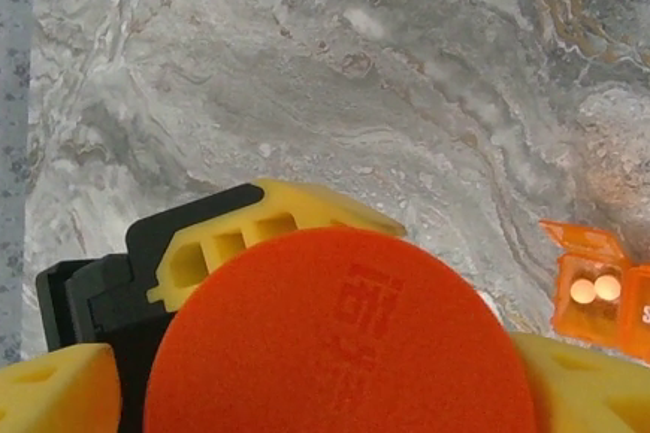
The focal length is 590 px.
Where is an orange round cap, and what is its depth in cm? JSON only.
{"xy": [335, 369], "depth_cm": 7.3}
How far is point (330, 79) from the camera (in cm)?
37.6
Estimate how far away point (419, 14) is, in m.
0.336
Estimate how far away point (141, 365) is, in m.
0.160
